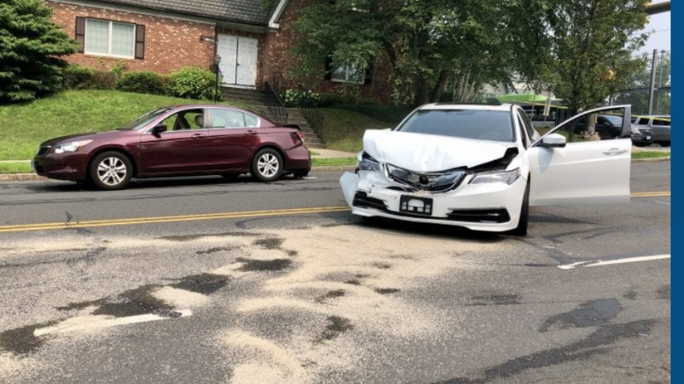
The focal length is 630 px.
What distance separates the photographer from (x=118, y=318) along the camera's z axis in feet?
14.0

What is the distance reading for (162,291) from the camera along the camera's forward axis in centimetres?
489

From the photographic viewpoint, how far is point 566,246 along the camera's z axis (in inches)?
286

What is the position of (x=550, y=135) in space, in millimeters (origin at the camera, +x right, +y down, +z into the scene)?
(2577, -701, 7853)

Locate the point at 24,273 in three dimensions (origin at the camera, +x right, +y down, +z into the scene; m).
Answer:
(-2.70, 0.69, 5.24)

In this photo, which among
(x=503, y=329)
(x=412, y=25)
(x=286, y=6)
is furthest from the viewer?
(x=286, y=6)

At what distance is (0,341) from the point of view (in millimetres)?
3841

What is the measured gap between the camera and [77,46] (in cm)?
1966

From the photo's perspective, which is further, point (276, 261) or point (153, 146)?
point (153, 146)

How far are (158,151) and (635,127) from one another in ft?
95.0

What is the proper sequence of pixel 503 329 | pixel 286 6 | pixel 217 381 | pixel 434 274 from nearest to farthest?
pixel 217 381
pixel 503 329
pixel 434 274
pixel 286 6

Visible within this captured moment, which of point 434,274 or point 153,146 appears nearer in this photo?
point 434,274

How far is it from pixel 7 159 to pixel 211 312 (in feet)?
35.8

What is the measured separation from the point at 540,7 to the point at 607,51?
9.00 feet

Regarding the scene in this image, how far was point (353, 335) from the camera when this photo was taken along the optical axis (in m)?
4.17

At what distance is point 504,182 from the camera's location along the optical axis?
22.9 ft

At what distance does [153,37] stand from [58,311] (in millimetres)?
20705

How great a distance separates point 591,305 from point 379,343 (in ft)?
6.64

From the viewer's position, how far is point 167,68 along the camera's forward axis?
23649mm

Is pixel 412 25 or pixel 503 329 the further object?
pixel 412 25

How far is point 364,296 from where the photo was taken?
16.3ft

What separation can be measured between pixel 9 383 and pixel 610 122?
98.6ft

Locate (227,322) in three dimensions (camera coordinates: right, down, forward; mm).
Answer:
(-788, 892, 4299)
